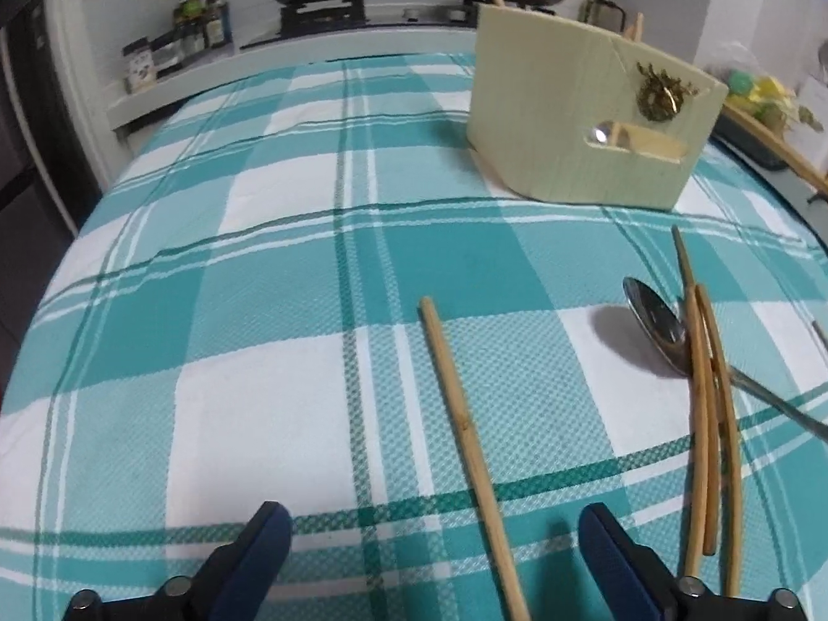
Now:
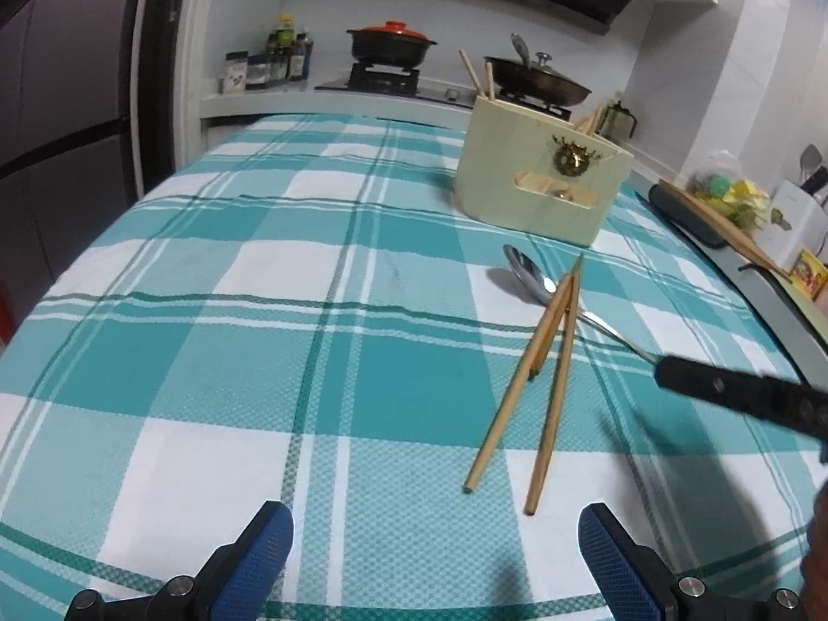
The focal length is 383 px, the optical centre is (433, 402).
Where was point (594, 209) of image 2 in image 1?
[683, 162]
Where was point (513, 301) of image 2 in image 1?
[646, 381]
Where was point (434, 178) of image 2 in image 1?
[434, 131]
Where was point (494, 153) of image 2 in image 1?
[547, 94]
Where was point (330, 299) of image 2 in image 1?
[364, 500]
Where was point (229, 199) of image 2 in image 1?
[143, 265]
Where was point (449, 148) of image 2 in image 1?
[435, 79]
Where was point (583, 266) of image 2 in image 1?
[686, 252]
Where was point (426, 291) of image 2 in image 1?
[520, 415]
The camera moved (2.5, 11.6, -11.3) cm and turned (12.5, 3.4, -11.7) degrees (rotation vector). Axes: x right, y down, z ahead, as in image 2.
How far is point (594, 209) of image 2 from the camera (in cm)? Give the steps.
In image 1: (683, 162)
Lens distortion: too large to triangulate
Estimated depth ≈ 34.4 cm
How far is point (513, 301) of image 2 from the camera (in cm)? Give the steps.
In image 1: (646, 381)
Lens distortion: too large to triangulate
Estimated depth ≈ 26.7 cm
